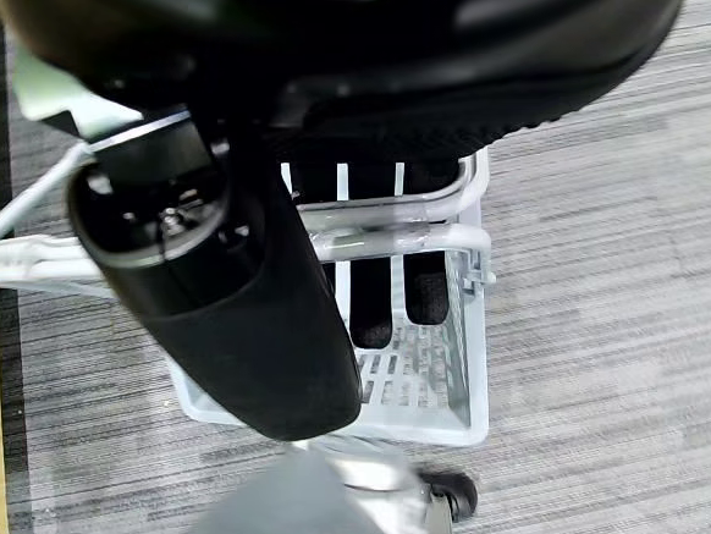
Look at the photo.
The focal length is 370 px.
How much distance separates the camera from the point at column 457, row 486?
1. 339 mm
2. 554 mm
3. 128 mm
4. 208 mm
2
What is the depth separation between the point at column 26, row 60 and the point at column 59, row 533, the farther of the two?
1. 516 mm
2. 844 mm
1
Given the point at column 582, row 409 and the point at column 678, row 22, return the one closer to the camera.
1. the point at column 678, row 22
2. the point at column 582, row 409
2
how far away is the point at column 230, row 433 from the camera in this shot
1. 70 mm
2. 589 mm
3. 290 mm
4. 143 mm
2
